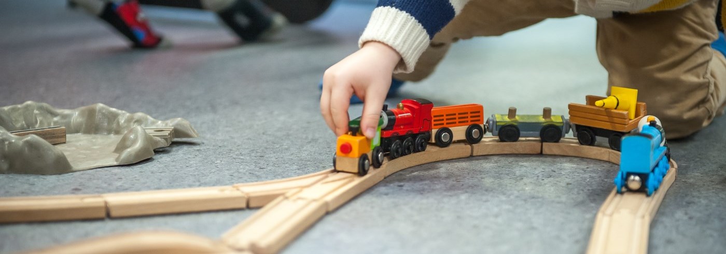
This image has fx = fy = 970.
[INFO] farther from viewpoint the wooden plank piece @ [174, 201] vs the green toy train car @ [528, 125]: green toy train car
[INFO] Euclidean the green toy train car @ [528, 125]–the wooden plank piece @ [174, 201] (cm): 41
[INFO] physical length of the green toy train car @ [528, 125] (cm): 9
